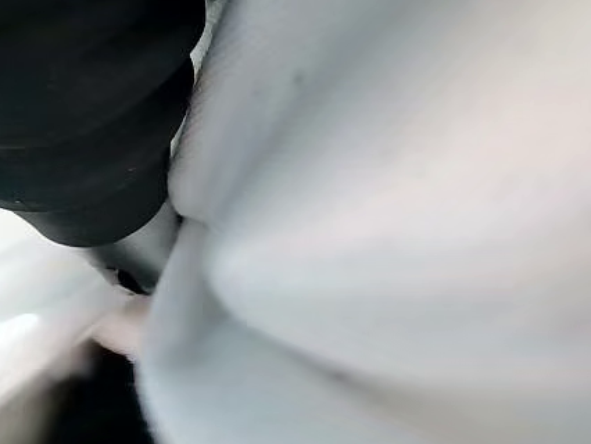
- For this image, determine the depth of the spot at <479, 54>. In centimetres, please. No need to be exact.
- About 7 centimetres
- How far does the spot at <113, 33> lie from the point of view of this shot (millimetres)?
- About 60 millimetres
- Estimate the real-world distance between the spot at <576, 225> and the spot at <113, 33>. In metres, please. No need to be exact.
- About 0.07 metres
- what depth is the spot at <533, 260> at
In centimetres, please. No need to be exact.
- About 7 centimetres
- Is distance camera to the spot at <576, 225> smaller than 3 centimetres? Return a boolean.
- False
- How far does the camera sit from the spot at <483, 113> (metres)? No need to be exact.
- About 0.07 metres
